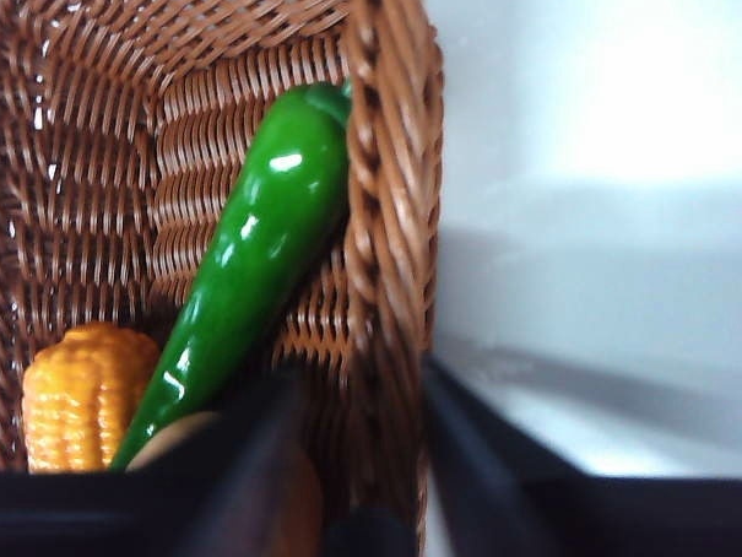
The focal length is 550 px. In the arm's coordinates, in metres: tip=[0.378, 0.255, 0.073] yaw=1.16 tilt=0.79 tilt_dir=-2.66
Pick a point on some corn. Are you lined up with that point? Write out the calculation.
Corn: pixel (86, 391)
Where the gripper would land if lowered straight down: (358, 367)
Error right in the image ≈ -0.114 m
Error up in the image ≈ -0.016 m
Image right, in the arm's axes = (cos(yaw), sin(yaw)) = (cos(1.16), sin(1.16)) = (0.399, 0.917)
Image up, in the arm's axes = (-sin(yaw), cos(yaw)) = (-0.917, 0.399)
Move = error right * image right + error up * image up = -0.114 * (0.399, 0.917) + (-0.016) * (-0.917, 0.399) = (-0.031, -0.111) m
New position = tip + move = (0.378, 0.255) + (-0.031, -0.111) = (0.347, 0.144) m
Length of the move = sqrt((-0.031)^2 + (-0.111)^2) = 0.115 m
Lined up (within 0.02 m)? 0.115 >= 0.02, so no
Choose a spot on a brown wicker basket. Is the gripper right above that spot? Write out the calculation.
Brown wicker basket: pixel (393, 152)
Where the gripper would land if lowered straight down: (358, 367)
Error right in the image ≈ 0.022 m
Error up in the image ≈ 0.045 m
Image right, in the arm's axes = (cos(yaw), sin(yaw)) = (cos(1.16), sin(1.16)) = (0.399, 0.917)
Image up, in the arm's axes = (-sin(yaw), cos(yaw)) = (-0.917, 0.399)
Move = error right * image right + error up * image up = 0.022 * (0.399, 0.917) + 0.045 * (-0.917, 0.399) = (-0.032, 0.038) m
New position = tip + move = (0.378, 0.255) + (-0.032, 0.038) = (0.346, 0.293) m
Length of the move = sqrt((-0.032)^2 + 0.038^2) = 0.050 m
Lined up (within 0.02 m)? 0.050 >= 0.02, so no
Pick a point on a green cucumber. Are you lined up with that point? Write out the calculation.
Green cucumber: pixel (258, 250)
Where the gripper would land if lowered straight down: (358, 367)
Error right in the image ≈ -0.039 m
Error up in the image ≈ 0.031 m
Image right, in the arm's axes = (cos(yaw), sin(yaw)) = (cos(1.16), sin(1.16)) = (0.399, 0.917)
Image up, in the arm's axes = (-sin(yaw), cos(yaw)) = (-0.917, 0.399)
Move = error right * image right + error up * image up = -0.039 * (0.399, 0.917) + 0.031 * (-0.917, 0.399) = (-0.044, -0.023) m
New position = tip + move = (0.378, 0.255) + (-0.044, -0.023) = (0.334, 0.232) m
Length of the move = sqrt((-0.044)^2 + (-0.023)^2) = 0.050 m
Lined up (within 0.02 m)? 0.050 >= 0.02, so no
